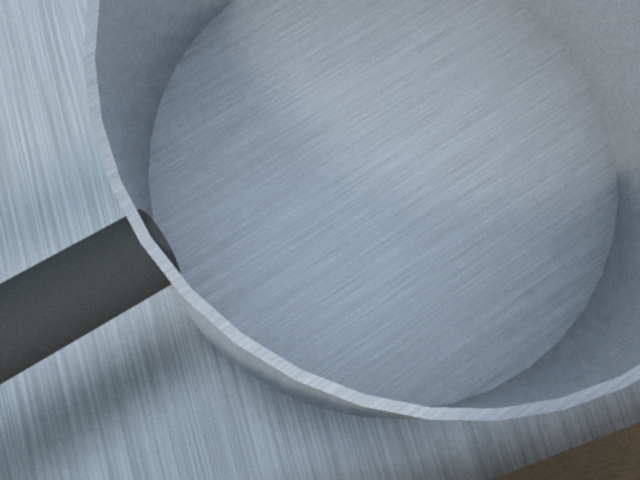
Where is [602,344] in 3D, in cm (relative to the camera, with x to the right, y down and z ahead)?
(9.1, 3.4, 28.3)

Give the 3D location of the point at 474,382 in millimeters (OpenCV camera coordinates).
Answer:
(59, 54, 333)

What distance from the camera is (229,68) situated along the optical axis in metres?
0.351

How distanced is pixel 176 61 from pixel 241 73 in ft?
0.085

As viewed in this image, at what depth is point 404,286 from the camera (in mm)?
338

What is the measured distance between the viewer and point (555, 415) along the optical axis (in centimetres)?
33.7

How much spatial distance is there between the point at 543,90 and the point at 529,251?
0.225ft

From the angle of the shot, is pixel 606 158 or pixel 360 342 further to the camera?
pixel 606 158

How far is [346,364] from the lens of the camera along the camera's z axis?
1.082 feet

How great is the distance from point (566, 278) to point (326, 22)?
0.464ft

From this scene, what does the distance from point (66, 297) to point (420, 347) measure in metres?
0.159

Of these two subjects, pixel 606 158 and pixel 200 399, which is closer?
pixel 200 399

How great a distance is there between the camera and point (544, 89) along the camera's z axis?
1.188ft

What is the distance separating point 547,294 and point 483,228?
3.6cm

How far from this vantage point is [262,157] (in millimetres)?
344

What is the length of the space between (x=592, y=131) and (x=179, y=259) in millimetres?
175

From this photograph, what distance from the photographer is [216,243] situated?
33.5 cm

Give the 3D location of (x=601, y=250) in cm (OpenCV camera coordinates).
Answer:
(11.2, 0.4, 34.9)

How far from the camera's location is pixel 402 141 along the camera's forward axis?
0.351 metres

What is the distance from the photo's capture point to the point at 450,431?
33.2 cm
